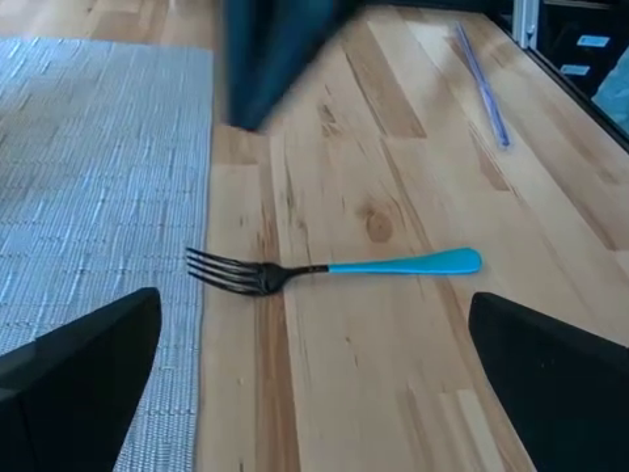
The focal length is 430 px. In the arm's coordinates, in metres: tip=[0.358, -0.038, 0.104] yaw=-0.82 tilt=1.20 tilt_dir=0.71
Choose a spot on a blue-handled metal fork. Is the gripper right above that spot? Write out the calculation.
Blue-handled metal fork: at (329, 270)
Spot straight below the gripper: (288, 463)
Gap right in the image: about 0.023 m
Gap up in the image: about 0.099 m
Image right, in the arm's axes = (cos(yaw), sin(yaw)) = (cos(-0.82), sin(-0.82)) = (0.682, -0.731)
Image up, in the arm's axes = (-sin(yaw), cos(yaw)) = (0.731, 0.682)
Move = gap right * image right + gap up * image up = 0.023 * (0.682, -0.731) + 0.099 * (0.731, 0.682) = (0.088, 0.051) m
New position = tip + move = (0.358, -0.038) + (0.088, 0.051) = (0.446, 0.013) m
Distance to move = sqrt(0.088^2 + 0.051^2) = 0.102 m
Lined up (within 0.02 m)? 0.102 >= 0.02, so no
